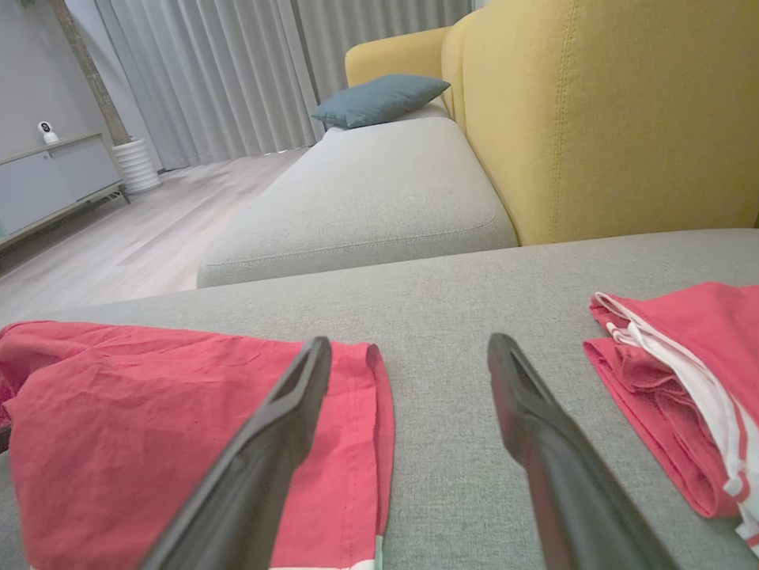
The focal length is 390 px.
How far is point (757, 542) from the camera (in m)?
0.158
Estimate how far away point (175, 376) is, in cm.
22.0
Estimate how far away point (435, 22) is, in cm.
311.8
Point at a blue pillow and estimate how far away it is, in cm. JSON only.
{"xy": [369, 104], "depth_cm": 155.9}
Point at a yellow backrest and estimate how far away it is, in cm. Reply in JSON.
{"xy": [622, 96], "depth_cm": 44.2}
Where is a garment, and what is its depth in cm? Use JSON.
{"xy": [756, 373], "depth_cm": 19.6}
